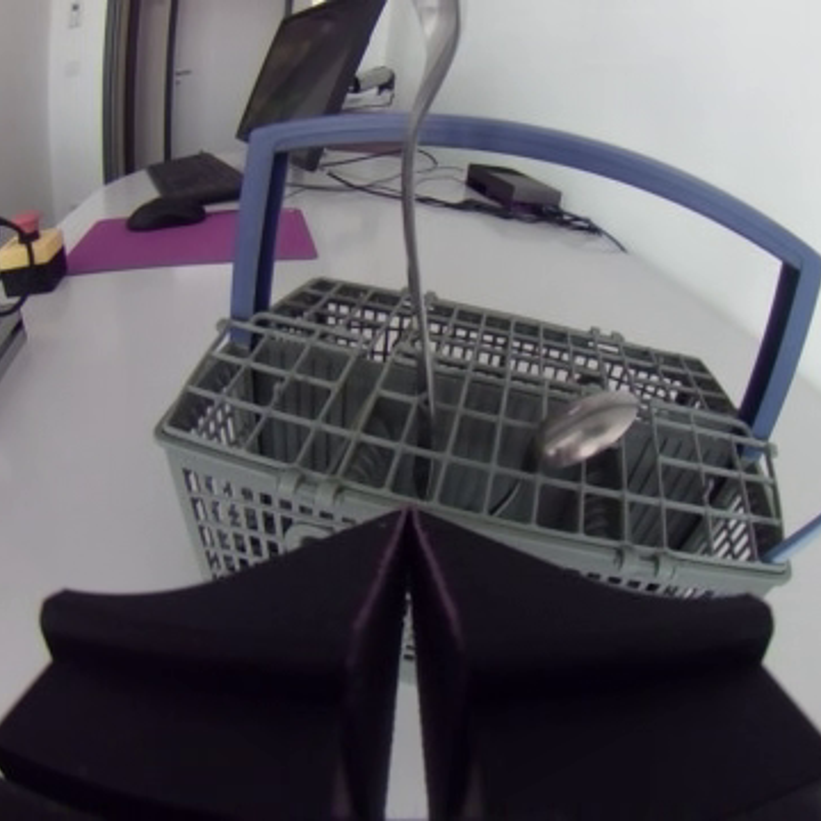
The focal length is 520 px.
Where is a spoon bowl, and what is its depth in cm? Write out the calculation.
Pixel: (587, 427)
Opposite edges: (539, 458), (635, 396)
Size in pixels = sqrt((635 - 539)^2 + (458 - 396)^2) = 114 px
Real size ≈ 3.5 cm
Distance from the camera = focal length * real size / size in pixels = 520 * 3.5 / 114 = 16.0 cm
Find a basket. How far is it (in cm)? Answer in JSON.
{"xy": [297, 434], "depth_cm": 16.3}
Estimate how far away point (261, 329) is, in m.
0.193
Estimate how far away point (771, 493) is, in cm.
15.4
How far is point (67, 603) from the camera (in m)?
0.037
